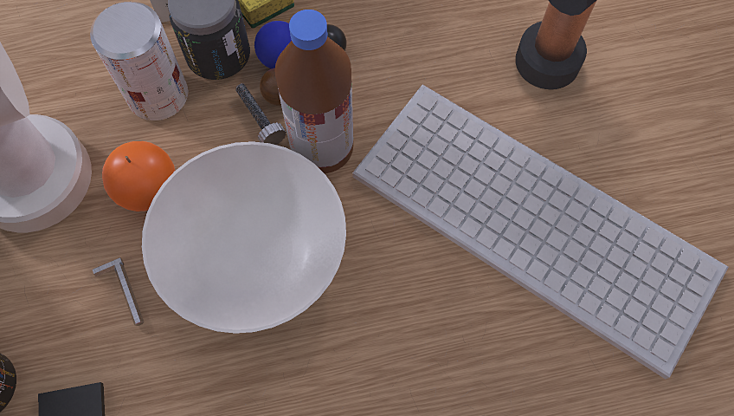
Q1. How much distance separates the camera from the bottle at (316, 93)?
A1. Roughly 24.0 inches from the viewpoint.

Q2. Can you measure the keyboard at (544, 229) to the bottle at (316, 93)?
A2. Roughly 10.5 inches.

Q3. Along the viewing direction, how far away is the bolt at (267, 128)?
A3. I'd say 29.0 inches.

